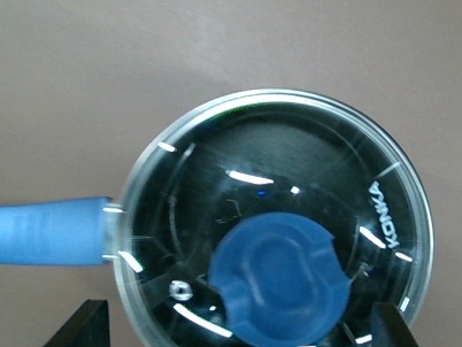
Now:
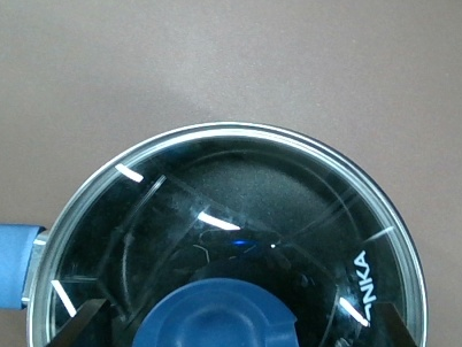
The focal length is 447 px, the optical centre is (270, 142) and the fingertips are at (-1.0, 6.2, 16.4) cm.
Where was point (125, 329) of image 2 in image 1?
[188, 272]
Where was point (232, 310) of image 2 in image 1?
[281, 236]
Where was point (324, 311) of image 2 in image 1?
[349, 234]
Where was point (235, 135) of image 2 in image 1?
[258, 102]
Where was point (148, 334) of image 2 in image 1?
[222, 262]
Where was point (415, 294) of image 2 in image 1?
[421, 212]
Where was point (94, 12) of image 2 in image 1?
[111, 5]
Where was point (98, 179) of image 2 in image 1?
[153, 152]
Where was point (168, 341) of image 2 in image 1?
[237, 265]
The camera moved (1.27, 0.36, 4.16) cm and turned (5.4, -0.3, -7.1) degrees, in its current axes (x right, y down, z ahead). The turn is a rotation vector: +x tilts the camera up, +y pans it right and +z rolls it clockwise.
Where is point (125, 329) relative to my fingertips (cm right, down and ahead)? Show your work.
Match in image 1: (188, 272)
Lens distortion: small
Corrected for the turn = (188, 272) rotated by (-5.4, 0.3, 7.1) degrees = (169, 307)
Shift in x = 169 - 125 = 44 px
Pixels from centre = 169 - 270 = -101 px
Depth = (focal length × move right - pixels from centre × move ahead) / shift = (447 × 1.27 - (-101) × 4.16) / 44 = (567.69 - (-420.16)) / 44 = 987.85 / 44 = 22.5 cm
Right of the camera = (x - centre x) × depth / focal length = (125 - 270) × 22.5 / 447 = -7.3 cm
Down from the camera = (y - centre y) × depth / focal length = (329 - 142) × 22.5 / 447 = 9.4 cm
From the fingertips = (right, down, depth) - fingertips = (-7.3, 9.4, 22.5) - (-1.0, 6.2, 16.4) = (-6.3, 3.2, 6.1) cm
Between the fingers? no
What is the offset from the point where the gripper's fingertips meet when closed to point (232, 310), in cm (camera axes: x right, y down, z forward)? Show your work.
Match in image 1: (281, 236)
Lens distortion: small
Corrected for the turn = (281, 236) rotated by (-5.4, 0.3, 7.1) degrees = (269, 282)
Shift in x = 269 - 232 = 37 px
Pixels from centre = 269 - 270 = -1 px
Depth = (focal length × move right - pixels from centre × move ahead) / shift = (447 × 1.27 - (-1) × 4.16) / 37 = (567.69 - (-4.16)) / 37 = 571.85 / 37 = 15.5 cm
Right of the camera = (x - centre x) × depth / focal length = (232 - 270) × 15.5 / 447 = -1.3 cm
Down from the camera = (y - centre y) × depth / focal length = (310 - 142) × 15.5 / 447 = 5.8 cm
From the fingertips = (right, down, depth) - fingertips = (-1.3, 5.8, 15.5) - (-1.0, 6.2, 16.4) = (-0.3, -0.4, -0.9) cm
Between the fingers? yes
